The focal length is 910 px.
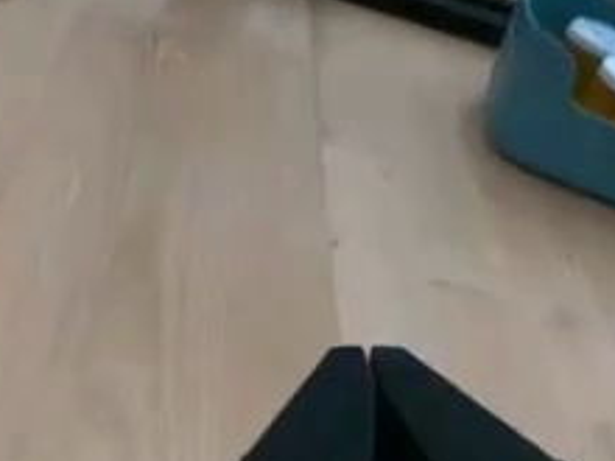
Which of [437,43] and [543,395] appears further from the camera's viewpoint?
[437,43]

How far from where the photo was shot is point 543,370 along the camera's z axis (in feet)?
1.260

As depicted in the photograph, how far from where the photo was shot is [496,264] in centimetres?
43.8

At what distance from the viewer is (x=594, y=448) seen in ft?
1.169

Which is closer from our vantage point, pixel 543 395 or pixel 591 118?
pixel 543 395

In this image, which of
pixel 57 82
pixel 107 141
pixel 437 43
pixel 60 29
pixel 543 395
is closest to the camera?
pixel 543 395

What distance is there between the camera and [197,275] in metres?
0.355

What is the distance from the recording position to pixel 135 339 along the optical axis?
316 mm

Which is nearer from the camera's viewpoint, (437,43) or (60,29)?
(60,29)

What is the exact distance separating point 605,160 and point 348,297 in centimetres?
21.0

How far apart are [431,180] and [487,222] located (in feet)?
0.124

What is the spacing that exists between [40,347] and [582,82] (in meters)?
0.358

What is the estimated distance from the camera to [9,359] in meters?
0.289

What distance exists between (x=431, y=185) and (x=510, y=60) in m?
0.103

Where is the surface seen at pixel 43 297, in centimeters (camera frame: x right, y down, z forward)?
(-9.3, 2.4, 31.6)

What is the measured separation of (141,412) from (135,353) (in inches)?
1.00

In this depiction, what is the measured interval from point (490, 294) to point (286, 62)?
20.2cm

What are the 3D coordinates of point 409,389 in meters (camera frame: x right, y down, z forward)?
(0.010, 0.016, 0.091)

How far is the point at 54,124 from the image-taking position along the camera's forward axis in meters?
0.403

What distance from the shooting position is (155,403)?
29.6 cm

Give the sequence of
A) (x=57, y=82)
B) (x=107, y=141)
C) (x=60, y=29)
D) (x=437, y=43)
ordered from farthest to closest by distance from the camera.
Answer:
(x=437, y=43) → (x=60, y=29) → (x=57, y=82) → (x=107, y=141)

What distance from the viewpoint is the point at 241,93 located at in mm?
486

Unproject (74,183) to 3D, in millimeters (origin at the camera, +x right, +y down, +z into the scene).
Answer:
(-97, -20, 373)
